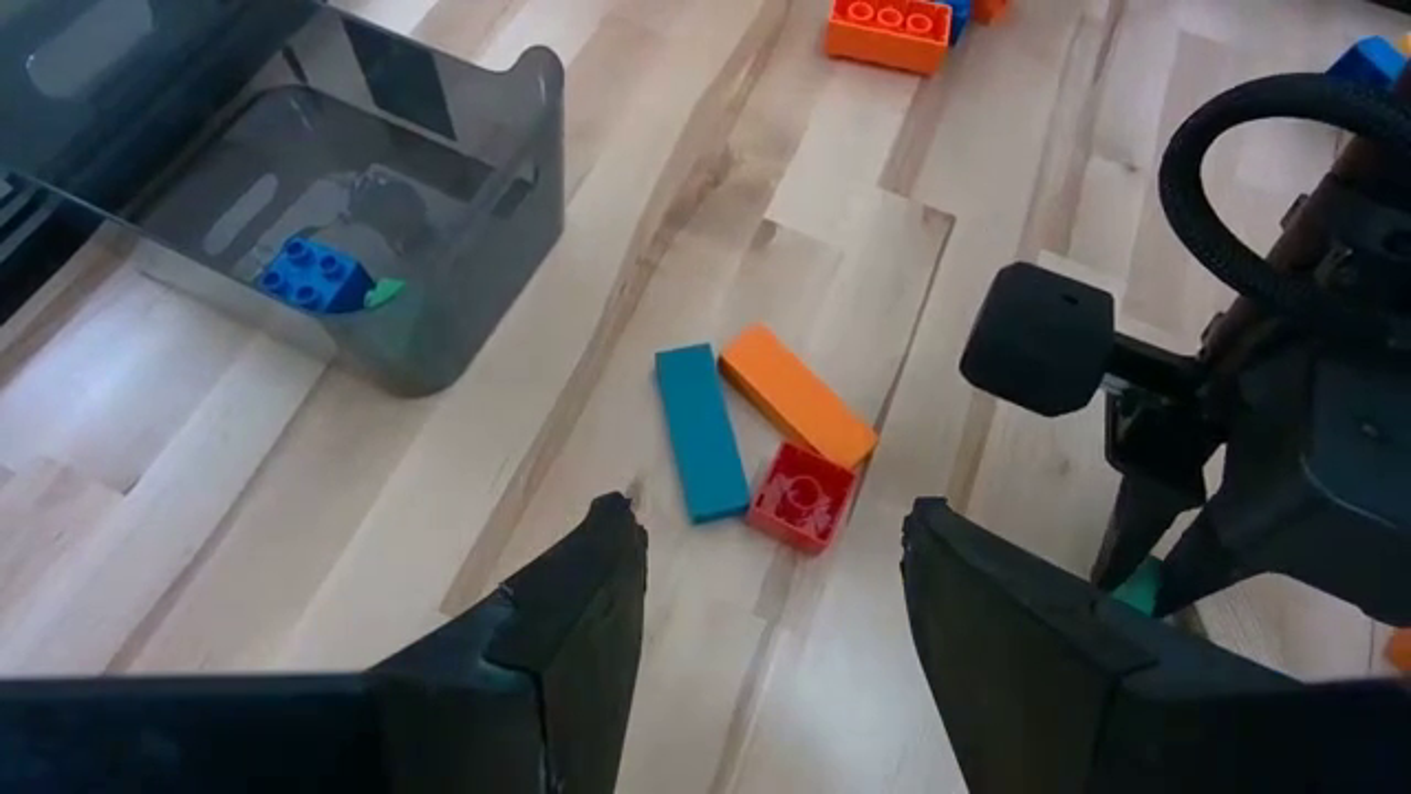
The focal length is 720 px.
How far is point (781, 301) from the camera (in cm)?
33.1
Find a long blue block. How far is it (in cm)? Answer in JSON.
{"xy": [688, 378], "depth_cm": 29.8}
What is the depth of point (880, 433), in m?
0.306
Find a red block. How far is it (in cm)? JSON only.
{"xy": [805, 488], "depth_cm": 27.7}
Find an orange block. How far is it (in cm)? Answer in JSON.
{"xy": [761, 367], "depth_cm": 30.0}
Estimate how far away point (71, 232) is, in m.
0.313
